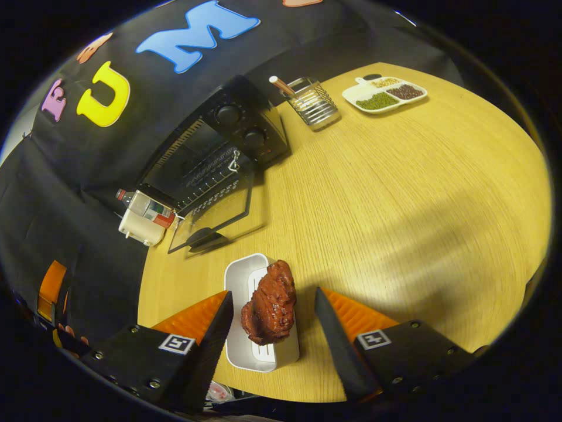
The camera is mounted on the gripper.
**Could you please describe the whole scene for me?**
A two-fingered gripper is held over a table, near a reddish-brown piece of what looks like meat in a rectangular tray. Further back are a small toaster oven with its glass door open, a metal basket, a divided dish of small items and a container beside the oven. Behind the table is a dark cloth with large colourful letters on it.

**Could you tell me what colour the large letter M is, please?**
The letter M is blue.

**How far is the table located at <420, 176> from where the picture was taken in centimetres?**
16.6cm.

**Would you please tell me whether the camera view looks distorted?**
Yes, it has a strong fisheye distortion, with dark, rounded edges.

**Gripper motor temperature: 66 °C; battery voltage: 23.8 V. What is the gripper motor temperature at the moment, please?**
66 °C

